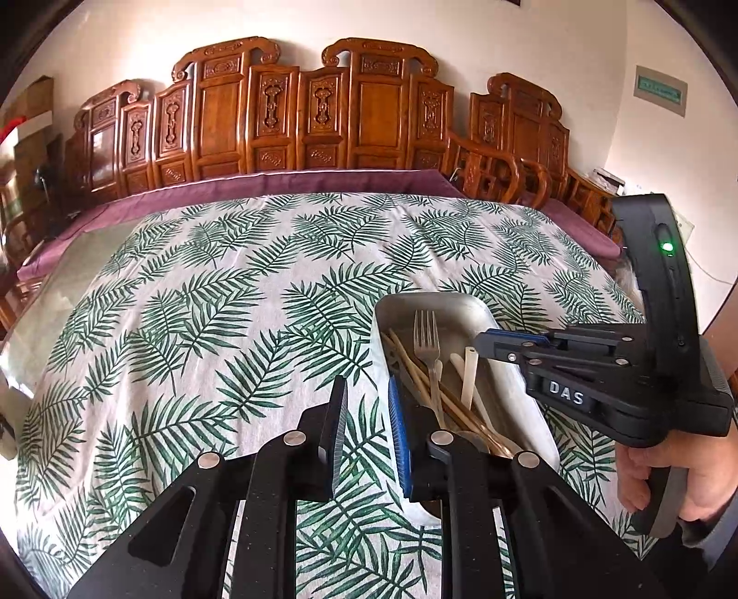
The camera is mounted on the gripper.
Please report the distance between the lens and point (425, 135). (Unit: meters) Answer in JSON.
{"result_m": 1.096}
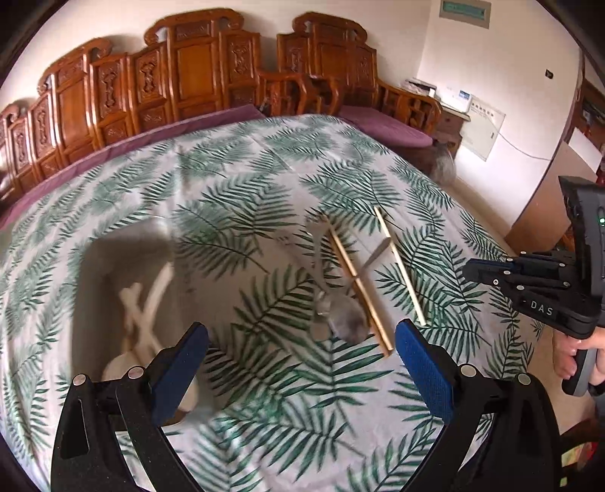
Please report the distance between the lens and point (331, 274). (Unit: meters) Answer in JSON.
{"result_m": 0.258}
